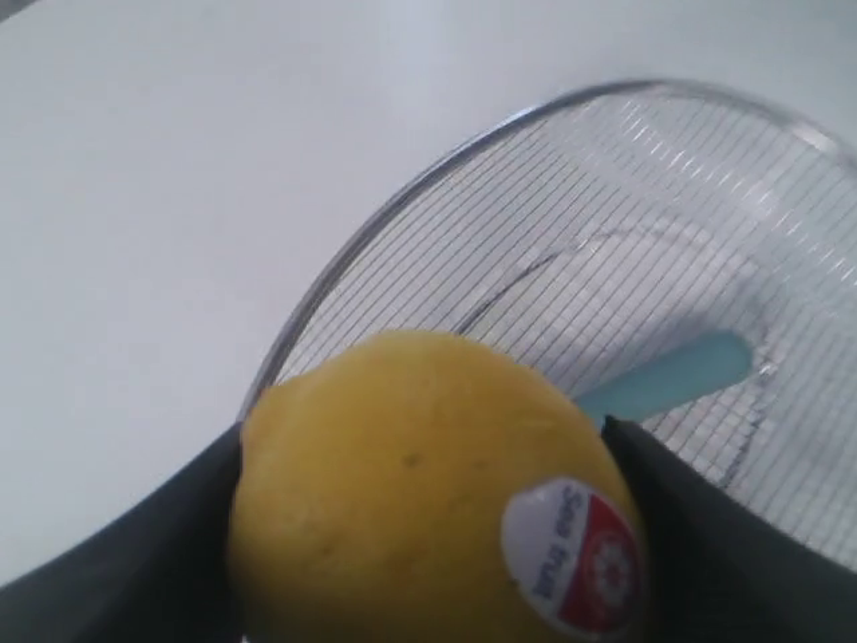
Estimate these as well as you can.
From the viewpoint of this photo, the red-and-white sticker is 3.1 in away.
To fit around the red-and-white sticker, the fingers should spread 0.8 in.
